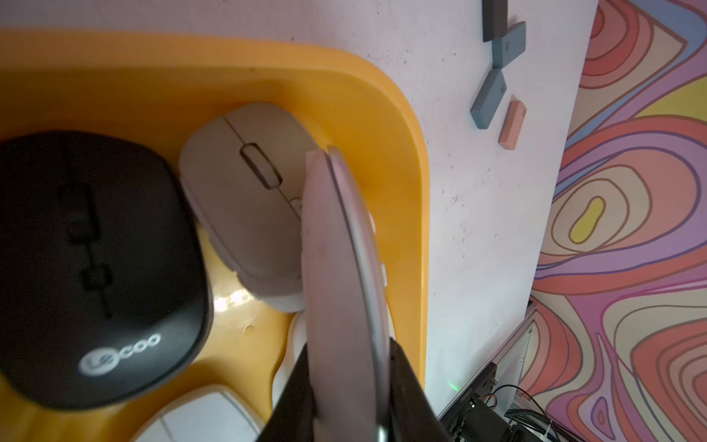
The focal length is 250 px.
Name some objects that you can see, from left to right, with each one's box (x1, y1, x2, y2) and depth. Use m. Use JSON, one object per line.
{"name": "blue-gray block", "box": [471, 69, 507, 129], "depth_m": 0.232}
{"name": "blue-gray block", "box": [492, 22, 526, 69], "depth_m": 0.228}
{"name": "pink block", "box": [499, 100, 527, 150], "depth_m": 0.274}

